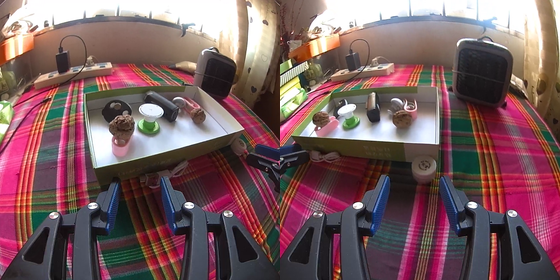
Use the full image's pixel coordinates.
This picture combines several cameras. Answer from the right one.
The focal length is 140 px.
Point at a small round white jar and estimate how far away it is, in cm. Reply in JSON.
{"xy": [424, 168], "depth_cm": 14.3}
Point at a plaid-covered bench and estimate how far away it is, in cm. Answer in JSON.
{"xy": [505, 150], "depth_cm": 17.6}
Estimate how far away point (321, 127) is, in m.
0.203
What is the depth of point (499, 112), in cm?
24.3
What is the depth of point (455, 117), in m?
0.232
